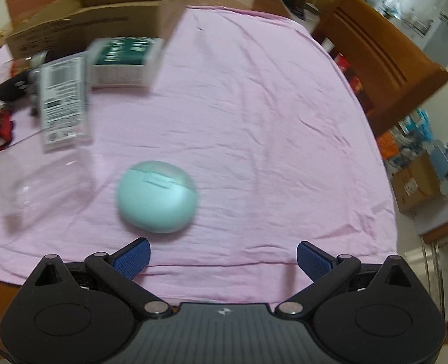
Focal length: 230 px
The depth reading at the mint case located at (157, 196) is fourteen centimetres.
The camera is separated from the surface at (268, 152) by twenty centimetres.
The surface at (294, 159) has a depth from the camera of twenty centimetres.
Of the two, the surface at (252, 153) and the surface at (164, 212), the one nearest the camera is the surface at (164, 212).
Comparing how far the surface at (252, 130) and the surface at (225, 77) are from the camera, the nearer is the surface at (252, 130).
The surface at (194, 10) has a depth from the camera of thirty-five centimetres.
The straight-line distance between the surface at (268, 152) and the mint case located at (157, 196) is ten centimetres.
